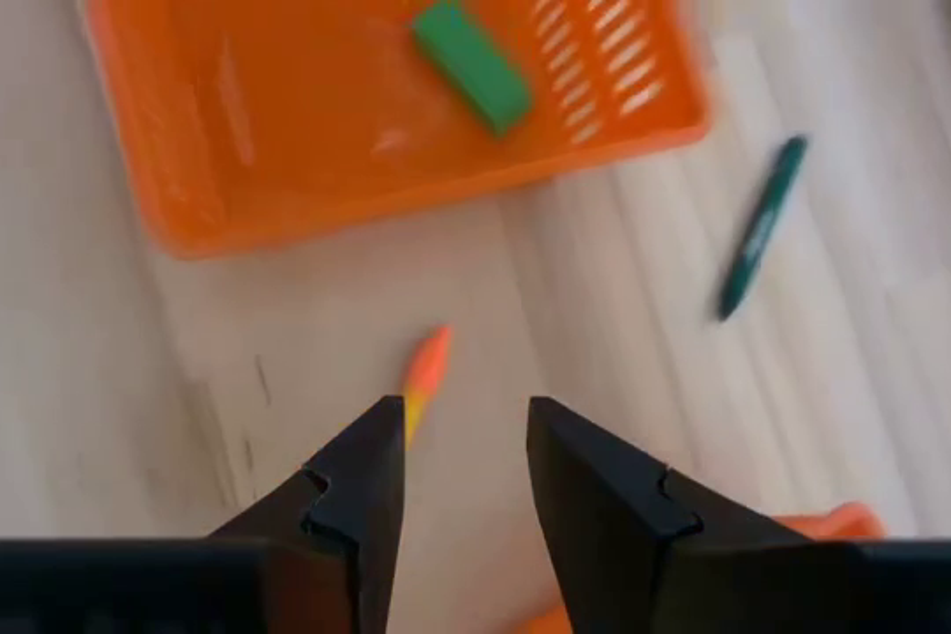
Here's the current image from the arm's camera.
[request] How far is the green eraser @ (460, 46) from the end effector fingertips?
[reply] 14.4 cm
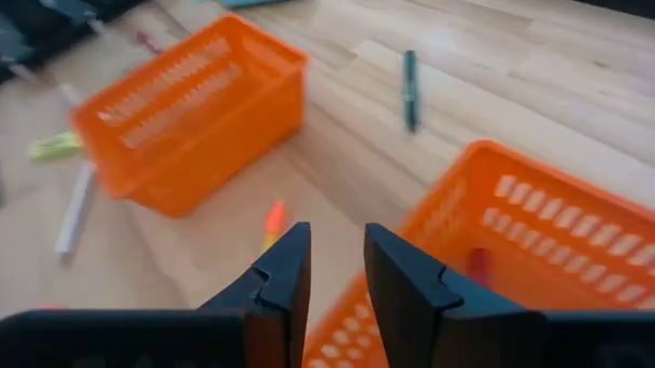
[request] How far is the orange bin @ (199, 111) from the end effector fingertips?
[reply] 24.0 cm
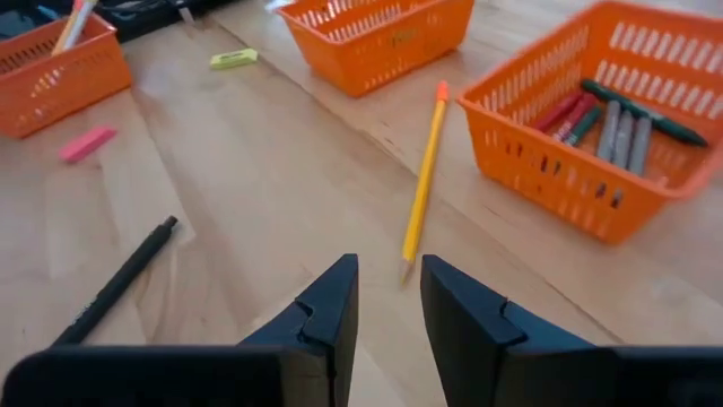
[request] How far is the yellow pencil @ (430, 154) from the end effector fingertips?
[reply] 15.5 cm
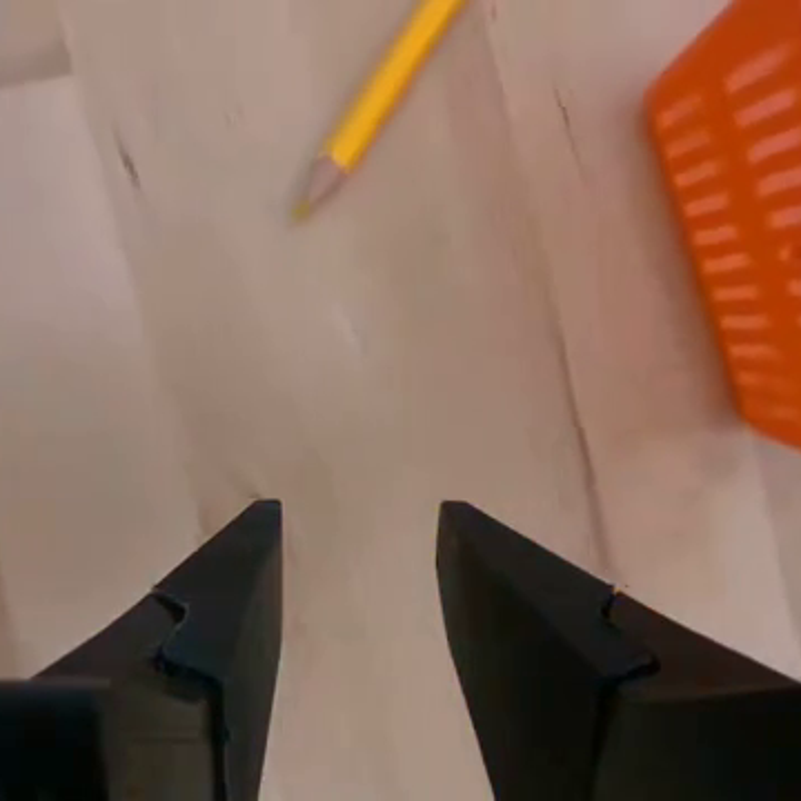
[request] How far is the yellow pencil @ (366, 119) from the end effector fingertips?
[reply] 9.1 cm
